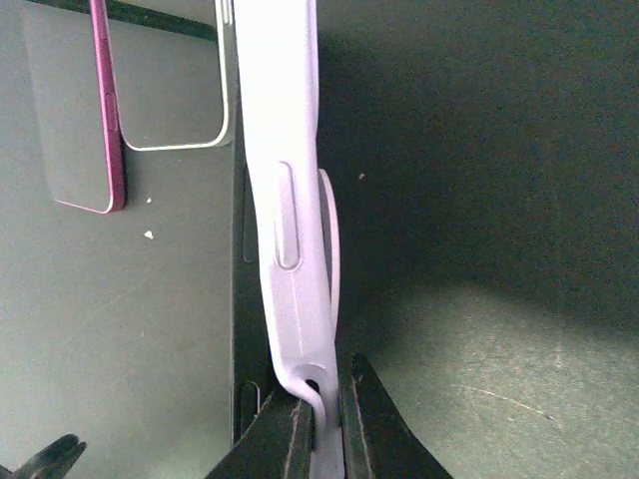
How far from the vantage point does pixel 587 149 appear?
0.308 ft

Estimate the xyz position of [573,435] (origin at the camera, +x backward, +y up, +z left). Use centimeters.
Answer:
(-10.8, -5.4, -7.2)

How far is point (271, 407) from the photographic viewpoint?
0.219 feet

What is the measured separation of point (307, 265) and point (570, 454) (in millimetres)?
101

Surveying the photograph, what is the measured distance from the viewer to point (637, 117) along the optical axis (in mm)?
88

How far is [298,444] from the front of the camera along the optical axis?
2.37 inches

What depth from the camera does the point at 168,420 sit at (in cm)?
22.0

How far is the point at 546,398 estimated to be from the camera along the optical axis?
11.0 centimetres

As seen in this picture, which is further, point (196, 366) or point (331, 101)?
point (196, 366)

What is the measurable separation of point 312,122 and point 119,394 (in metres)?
0.248

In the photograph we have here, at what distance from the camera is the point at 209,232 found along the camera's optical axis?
17.1cm

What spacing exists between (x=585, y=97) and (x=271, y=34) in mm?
78

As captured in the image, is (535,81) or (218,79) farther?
(218,79)

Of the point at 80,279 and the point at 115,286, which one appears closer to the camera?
the point at 115,286

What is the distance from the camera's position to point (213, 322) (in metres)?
0.182

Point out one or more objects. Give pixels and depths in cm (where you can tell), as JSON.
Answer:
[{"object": "thin ring", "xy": [333, 239]}, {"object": "case", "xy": [296, 100], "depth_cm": 6.4}]

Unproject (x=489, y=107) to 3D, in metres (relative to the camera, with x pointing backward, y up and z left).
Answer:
(-0.104, 0.036, -0.047)

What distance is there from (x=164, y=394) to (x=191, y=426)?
0.94 inches
